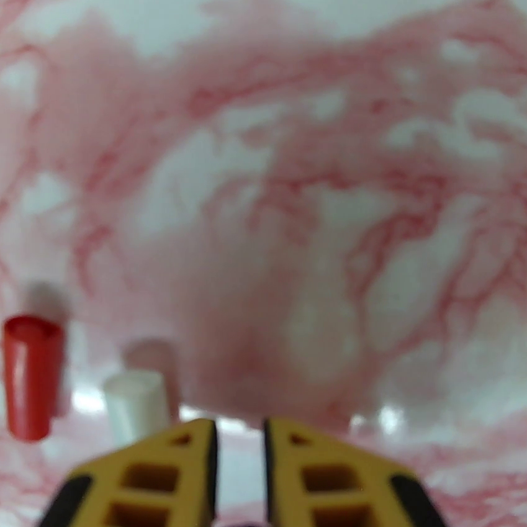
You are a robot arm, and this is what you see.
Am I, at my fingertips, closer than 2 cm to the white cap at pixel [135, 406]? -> nope
